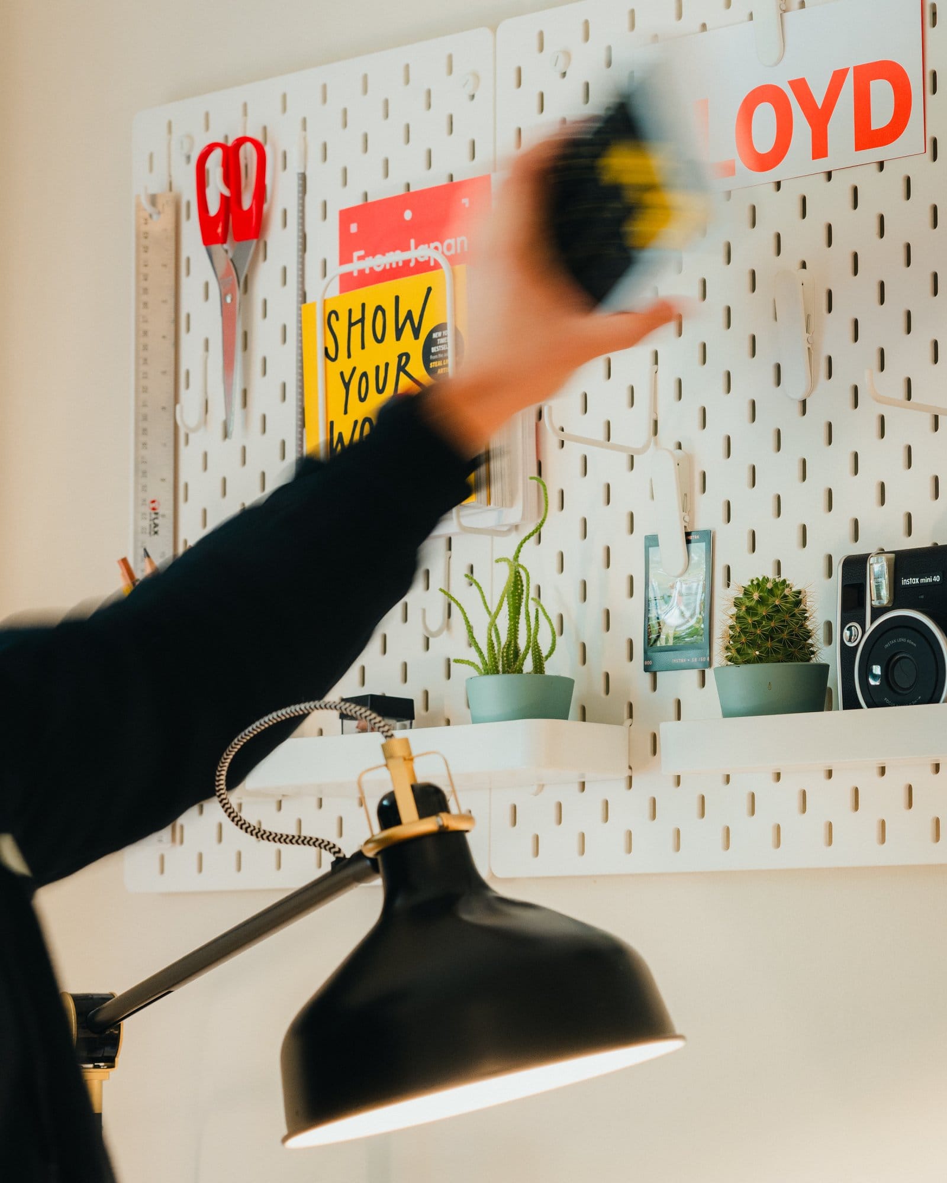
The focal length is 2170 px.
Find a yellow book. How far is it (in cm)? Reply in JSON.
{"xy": [377, 351], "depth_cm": 139.8}
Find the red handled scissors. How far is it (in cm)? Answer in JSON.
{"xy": [241, 240], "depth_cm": 149.3}
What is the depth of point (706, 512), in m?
1.318
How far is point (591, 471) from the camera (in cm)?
136.1
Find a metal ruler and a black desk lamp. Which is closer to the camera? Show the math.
Metal ruler: at (152, 377), depth: about 152.2 cm
Black desk lamp: at (420, 982), depth: about 89.3 cm
Comparison: 89.3 < 152.2
Closer: black desk lamp
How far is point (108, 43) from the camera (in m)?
1.624
